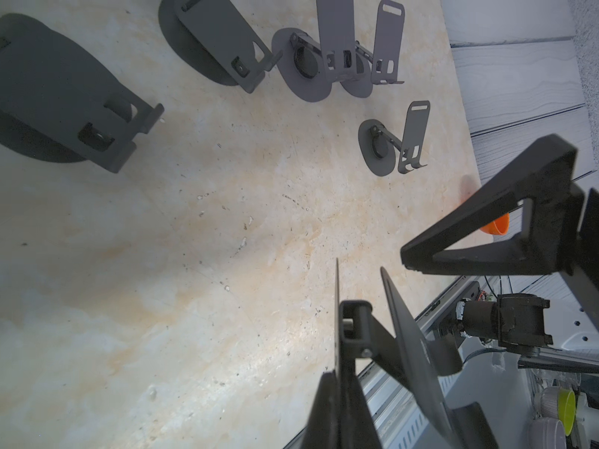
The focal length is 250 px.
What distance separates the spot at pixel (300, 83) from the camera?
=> About 31.4 cm from the camera.
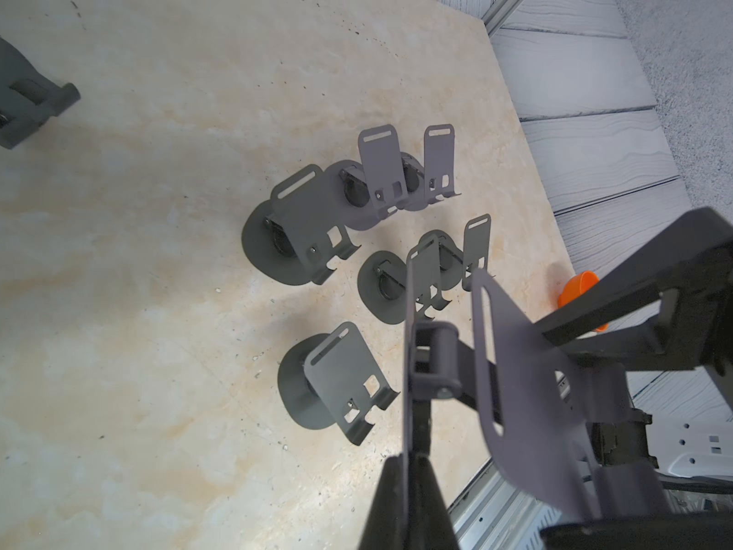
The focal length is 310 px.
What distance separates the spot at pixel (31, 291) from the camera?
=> About 22.6 cm from the camera.
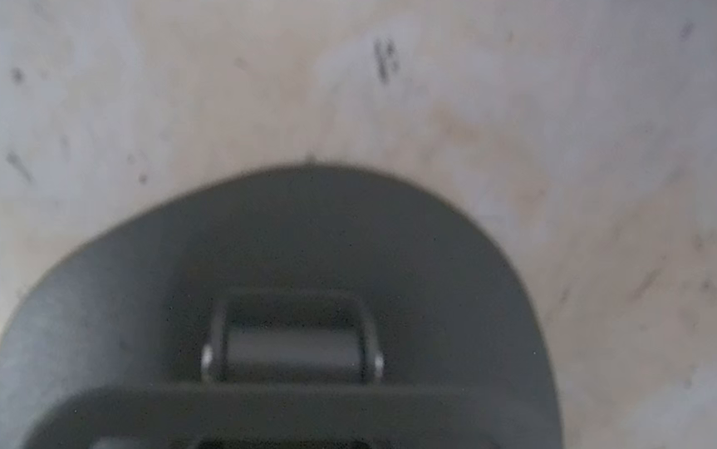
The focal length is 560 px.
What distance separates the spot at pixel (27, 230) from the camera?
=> About 6.7 cm from the camera.
